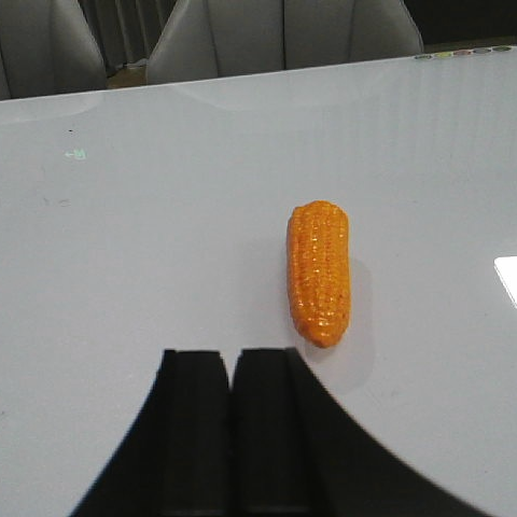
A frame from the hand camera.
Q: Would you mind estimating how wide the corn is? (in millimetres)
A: 41mm
